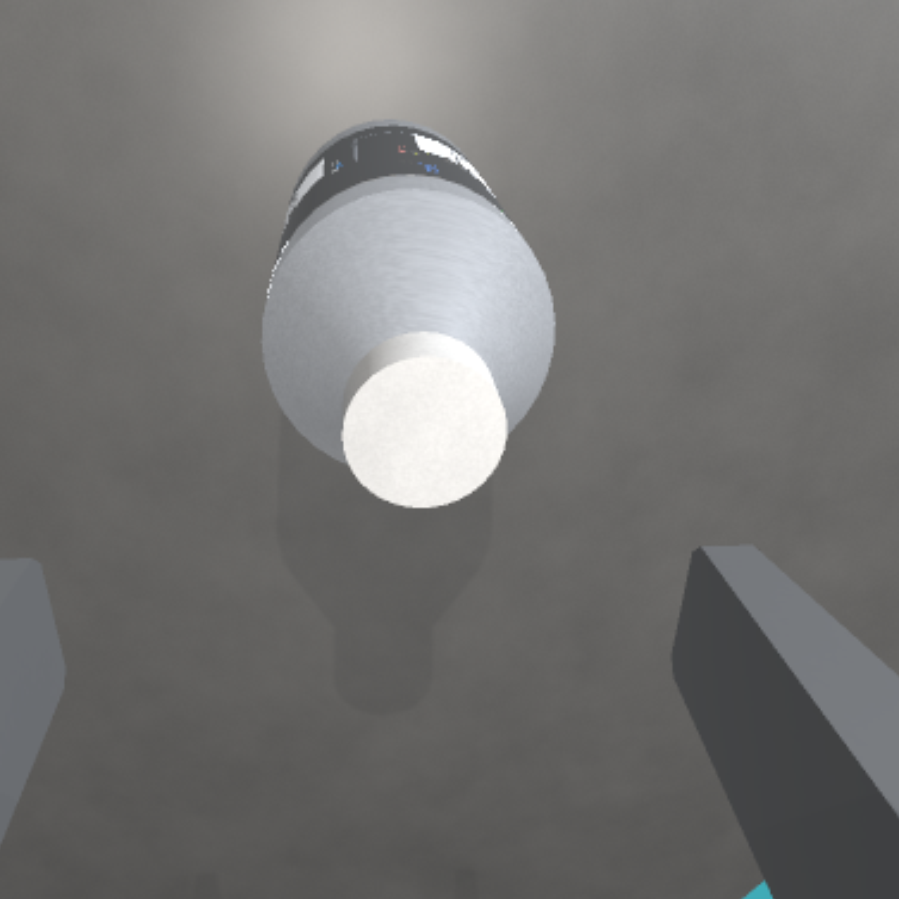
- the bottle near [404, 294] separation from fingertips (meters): 0.100
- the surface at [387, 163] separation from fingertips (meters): 0.156
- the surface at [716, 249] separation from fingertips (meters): 0.265
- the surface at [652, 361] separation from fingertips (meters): 0.264
